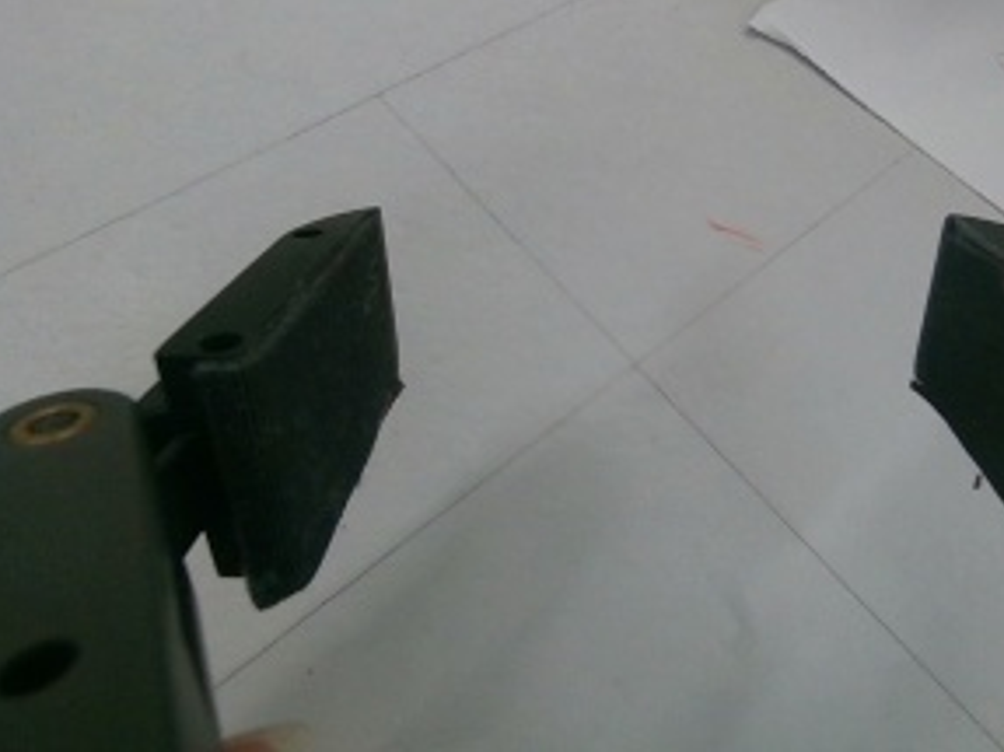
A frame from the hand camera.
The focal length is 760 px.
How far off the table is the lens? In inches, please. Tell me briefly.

The lens's height over the table is 5.2 inches.

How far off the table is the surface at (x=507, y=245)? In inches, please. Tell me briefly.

Relative to the table, the height of the surface at (x=507, y=245) is 0.0 inches.

